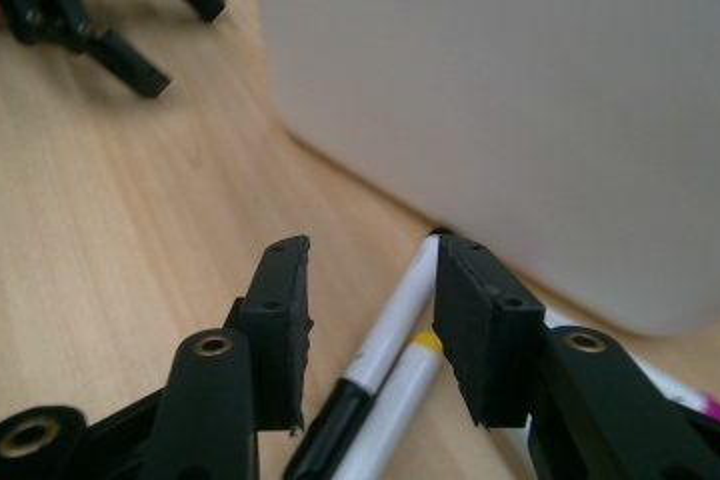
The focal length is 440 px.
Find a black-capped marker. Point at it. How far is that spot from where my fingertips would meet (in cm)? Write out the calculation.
Where the fingertips would meet: at (371, 273), depth ≈ 11.2 cm
Black-capped marker: at (385, 331), depth ≈ 18.5 cm
Ahead = object depth − fingertip depth = 18.5 − 11.2 = 7.3 cm
Right of the fingertips ≈ 1.2 cm
Down from the fingertips ≈ 3.0 cm
Distance = √(ahead² + right² + down²) = √(7.3² + 1.2² + 3.0²) = 8.0 cm
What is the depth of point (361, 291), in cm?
20.7
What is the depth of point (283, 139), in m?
0.26
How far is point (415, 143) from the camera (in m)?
0.18
